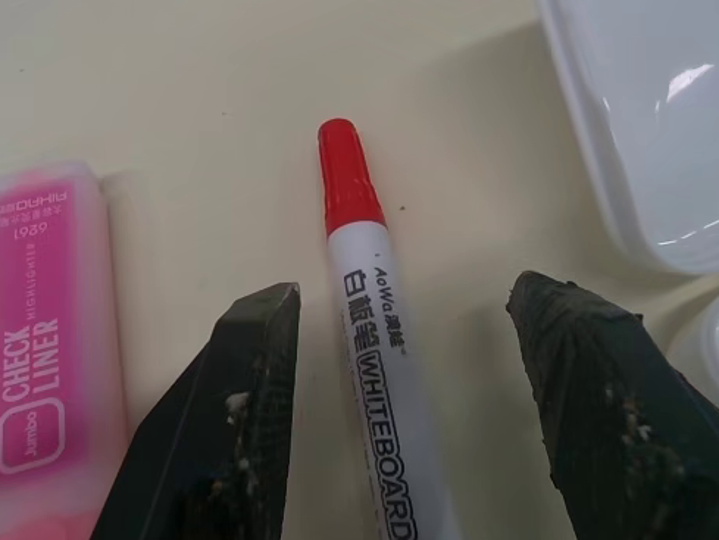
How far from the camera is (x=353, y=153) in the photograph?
135 mm

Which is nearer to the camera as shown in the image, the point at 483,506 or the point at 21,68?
the point at 483,506

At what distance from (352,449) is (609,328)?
0.06 metres

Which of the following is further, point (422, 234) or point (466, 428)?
point (422, 234)

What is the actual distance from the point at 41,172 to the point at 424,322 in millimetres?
92

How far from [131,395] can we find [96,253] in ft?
0.10

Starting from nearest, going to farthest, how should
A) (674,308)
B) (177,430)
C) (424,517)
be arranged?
(177,430), (424,517), (674,308)

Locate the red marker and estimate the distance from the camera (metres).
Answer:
(377, 368), 0.107 metres

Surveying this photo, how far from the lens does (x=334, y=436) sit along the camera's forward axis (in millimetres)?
114

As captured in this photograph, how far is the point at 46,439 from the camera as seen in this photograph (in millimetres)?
101

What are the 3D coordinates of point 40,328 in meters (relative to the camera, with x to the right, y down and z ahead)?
(-0.061, 0.011, 0.111)

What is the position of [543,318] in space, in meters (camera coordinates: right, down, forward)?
(0.031, 0.008, 0.098)

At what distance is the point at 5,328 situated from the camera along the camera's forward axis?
0.11 meters

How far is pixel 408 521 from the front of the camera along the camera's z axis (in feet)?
0.31

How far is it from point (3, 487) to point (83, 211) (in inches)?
2.26

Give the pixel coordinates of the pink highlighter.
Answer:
(40, 368)

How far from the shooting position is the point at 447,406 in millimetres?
115

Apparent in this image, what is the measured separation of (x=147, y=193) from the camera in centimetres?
14.3

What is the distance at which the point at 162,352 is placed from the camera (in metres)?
0.12
